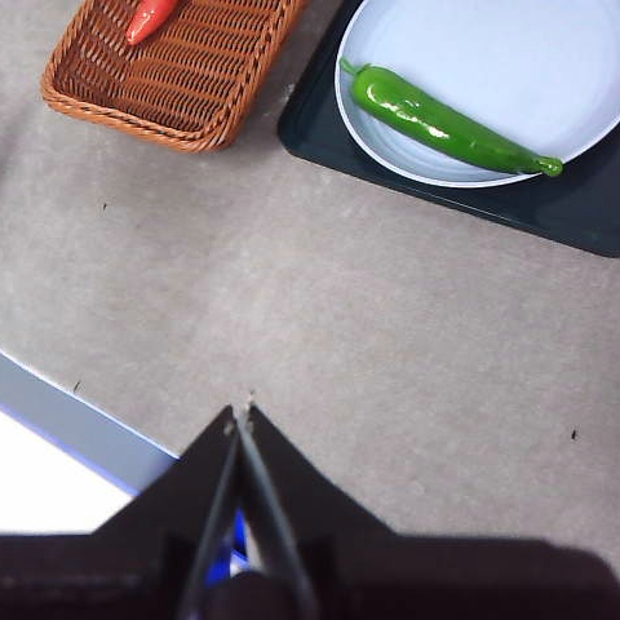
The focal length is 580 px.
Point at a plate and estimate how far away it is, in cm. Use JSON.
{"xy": [547, 71], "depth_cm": 39.4}
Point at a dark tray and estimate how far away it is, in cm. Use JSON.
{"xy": [587, 209], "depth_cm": 36.4}
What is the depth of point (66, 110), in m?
0.47
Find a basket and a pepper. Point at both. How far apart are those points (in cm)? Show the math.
Basket: at (180, 91), depth ≈ 49.2 cm
Pepper: at (389, 97), depth ≈ 40.1 cm
Offset in the image plane ≈ 15.8 cm
Depth offset = 49.2 - 40.1 = 9.1 cm
Total distance = √(offset in the image plane² + depth offset²) = √(15.8² + 9.1²) = 18.2 cm
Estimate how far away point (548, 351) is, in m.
0.35
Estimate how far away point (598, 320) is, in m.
0.35
